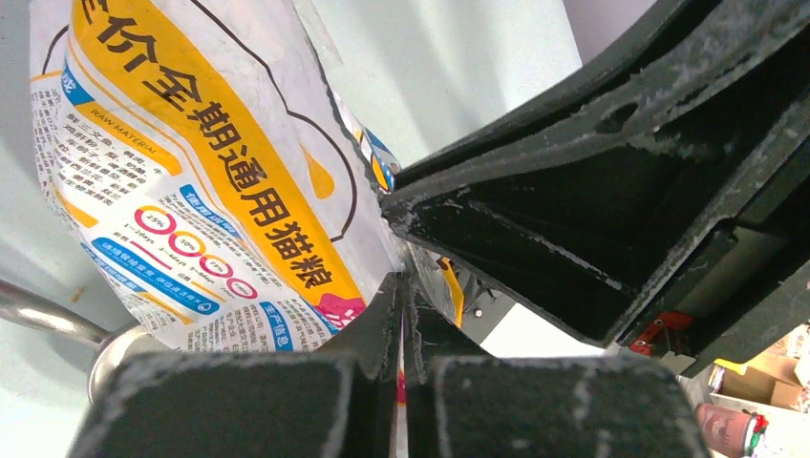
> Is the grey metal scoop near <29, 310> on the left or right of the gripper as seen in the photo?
Left
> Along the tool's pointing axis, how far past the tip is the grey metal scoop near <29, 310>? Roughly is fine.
5 centimeters
